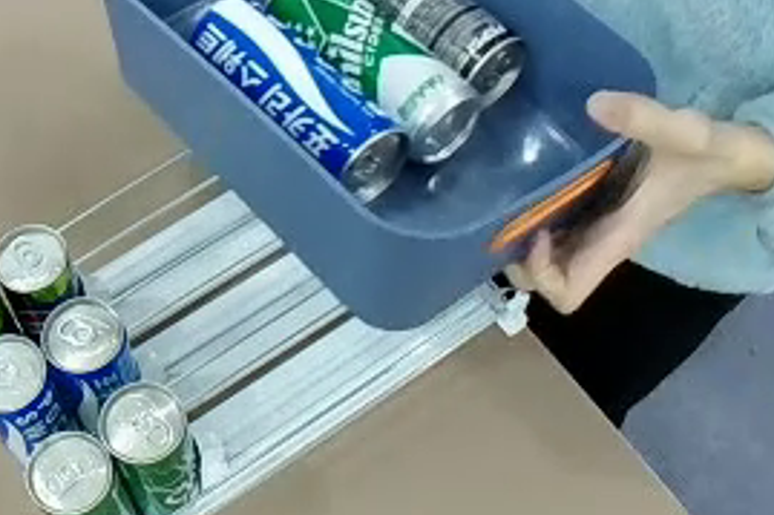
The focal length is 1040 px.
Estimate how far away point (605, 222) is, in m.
0.542
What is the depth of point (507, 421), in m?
0.749
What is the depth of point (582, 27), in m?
0.562
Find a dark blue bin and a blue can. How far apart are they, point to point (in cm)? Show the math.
Dark blue bin: at (398, 257), depth: about 49.9 cm
Blue can: at (361, 145), depth: about 54.2 cm
Offset across the image: about 6.3 cm
Depth offset = 54.2 - 49.9 = 4.3 cm
Straight-line distance = sqrt(offset across the image^2 + depth offset^2) = sqrt(6.3^2 + 4.3^2) = 7.6 cm
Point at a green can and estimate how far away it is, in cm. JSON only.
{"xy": [435, 107], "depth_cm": 55.4}
